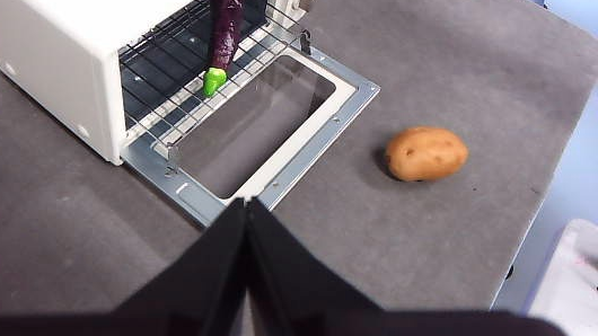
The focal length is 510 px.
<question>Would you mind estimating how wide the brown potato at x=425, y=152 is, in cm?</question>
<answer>6.3 centimetres</answer>
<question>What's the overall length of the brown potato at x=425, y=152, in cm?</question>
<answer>9.4 centimetres</answer>
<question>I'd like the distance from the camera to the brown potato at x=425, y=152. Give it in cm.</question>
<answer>58.3 centimetres</answer>
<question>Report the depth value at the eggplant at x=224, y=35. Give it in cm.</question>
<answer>56.8 centimetres</answer>
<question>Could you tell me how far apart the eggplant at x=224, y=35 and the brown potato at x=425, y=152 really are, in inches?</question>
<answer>10.4 inches</answer>
